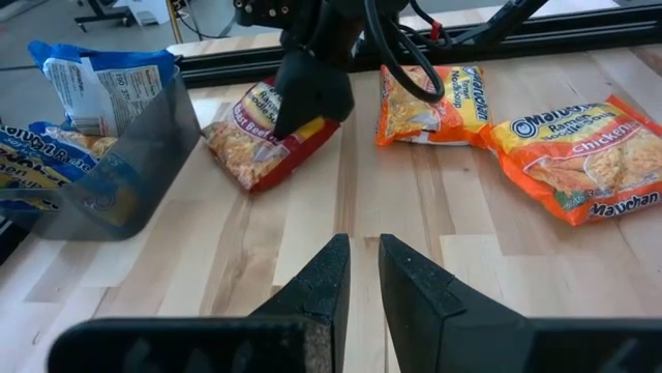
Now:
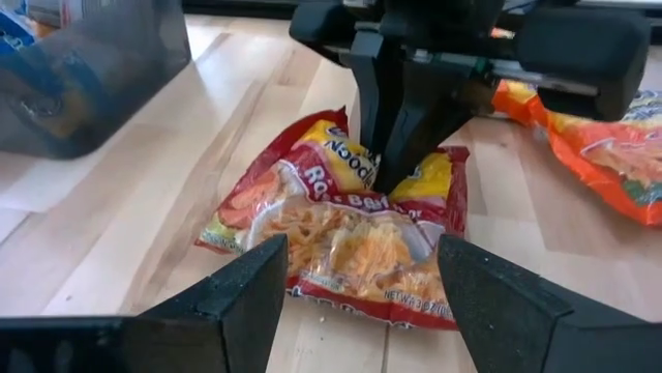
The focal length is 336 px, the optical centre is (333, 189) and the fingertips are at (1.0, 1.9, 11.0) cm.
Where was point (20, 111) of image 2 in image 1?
[85, 210]
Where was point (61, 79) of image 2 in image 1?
[110, 179]
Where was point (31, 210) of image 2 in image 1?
[108, 286]
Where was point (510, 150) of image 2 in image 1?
[471, 173]
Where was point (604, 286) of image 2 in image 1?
[549, 278]
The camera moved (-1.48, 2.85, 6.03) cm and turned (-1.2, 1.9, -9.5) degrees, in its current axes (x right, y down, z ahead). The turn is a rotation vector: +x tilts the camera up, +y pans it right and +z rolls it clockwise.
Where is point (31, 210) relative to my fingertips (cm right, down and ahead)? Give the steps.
Same point in image 1: (108, 286)
Lens distortion: small
Without the rotation = (108, 286) rotated by (1.2, -1.9, 9.5) degrees = (80, 241)
Disparity in x = 80 - 31 = 49 px
Pixels from centre = 80 - 333 = -253 px
Depth = (focal length * move right - pixels from centre * move ahead) / disparity = (336 * (-1.48) - (-253) * 6.03) / 49 = (-497.28 - (-1525.59)) / 49 = 1028.31 / 49 = 21.0 cm
Right of the camera ≈ -19.2 cm
Down from the camera ≈ 1.3 cm
Offset = (right, down, depth) - fingertips = (-19.2, 1.3, 21.0) - (1.0, 1.9, 11.0) = (-20.2, -0.6, 10.0) cm
Between the fingers? no
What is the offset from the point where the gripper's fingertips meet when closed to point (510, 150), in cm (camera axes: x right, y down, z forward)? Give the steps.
Same point in image 1: (471, 173)
Lens distortion: small
Without the rotation = (471, 173) rotated by (1.2, -1.9, 9.5) degrees = (460, 188)
Disparity in x = 460 - 510 = -50 px
Pixels from centre = 460 - 333 = 127 px
Depth = (focal length * move right - pixels from centre * move ahead) / disparity = (336 * (-1.48) - 127 * 6.03) / (-50) = (-497.28 - 765.81) / (-50) = -1263.09 / (-50) = 25.3 cm
Right of the camera = (x - centre x) * depth / focal length = (510 - 333) * 25.3 / 336 = 13.3 cm
Down from the camera = (y - centre y) * depth / focal length = (150 - 189) * 25.3 / 336 = -2.9 cm
Offset = (right, down, depth) - fingertips = (13.3, -2.9, 25.3) - (1.0, 1.9, 11.0) = (12.3, -4.8, 14.3) cm
Between the fingers? no
